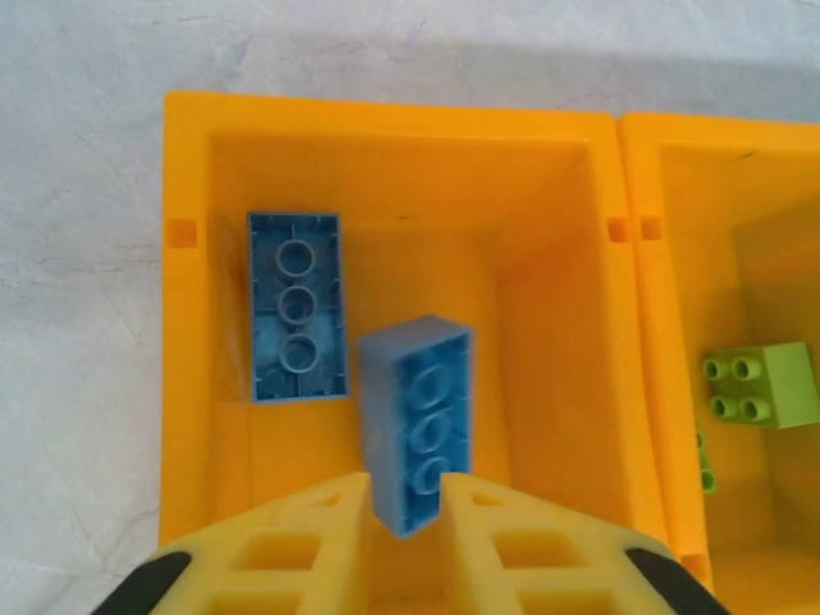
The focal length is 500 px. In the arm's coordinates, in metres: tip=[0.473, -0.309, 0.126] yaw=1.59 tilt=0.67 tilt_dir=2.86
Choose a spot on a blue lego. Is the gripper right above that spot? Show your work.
Blue lego: pixel (417, 410)
Going straight down, the gripper lands at: (346, 451)
Gap right in the picture ≈ 0.017 m
Gap up in the picture ≈ 0.015 m
Picture right, in the arm's axes = (cos(yaw), sin(yaw)) = (cos(1.59), sin(1.59)) = (-0.019, 1.000)
Picture up, in the arm's axes = (-sin(yaw), cos(yaw)) = (-1.000, -0.019)
Move = gap right × picture right + gap up × picture up = 0.017 × (-0.019, 1.000) + 0.015 × (-1.000, -0.019) = (-0.015, 0.017) m
Goal = tip + move = (0.473, -0.309) + (-0.015, 0.017) = (0.458, -0.292) m
Length of the move = √((-0.015)² + 0.017²) = 0.023 m
Lined up (within 0.02 m)? 0.023 ≥ 0.02, so no
